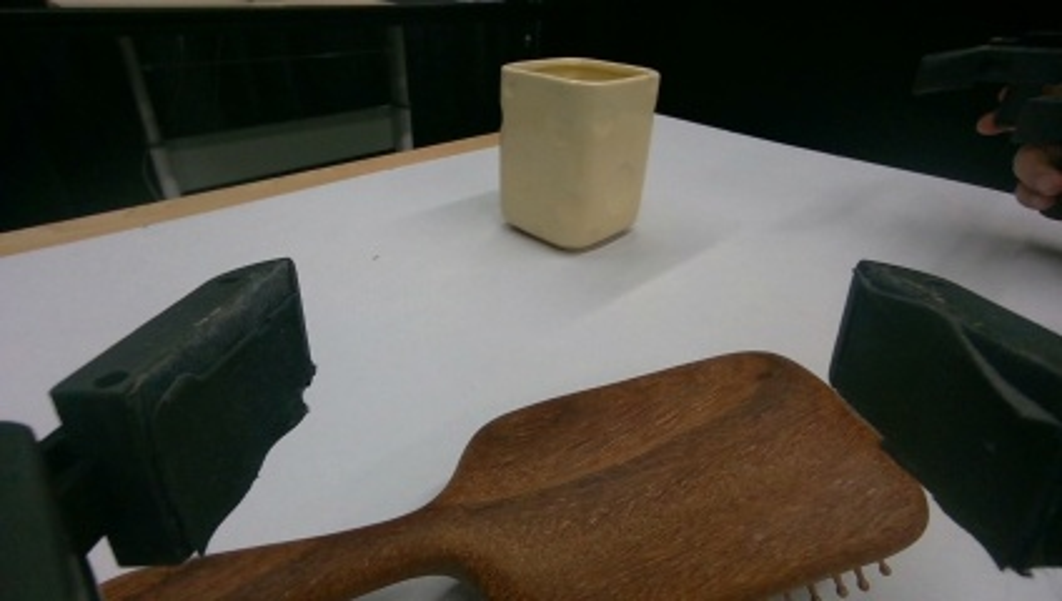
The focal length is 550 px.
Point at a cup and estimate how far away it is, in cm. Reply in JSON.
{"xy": [577, 101], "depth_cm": 31.6}
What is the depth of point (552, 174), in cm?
34.7
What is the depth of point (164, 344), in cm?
6.4
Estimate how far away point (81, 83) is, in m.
1.290
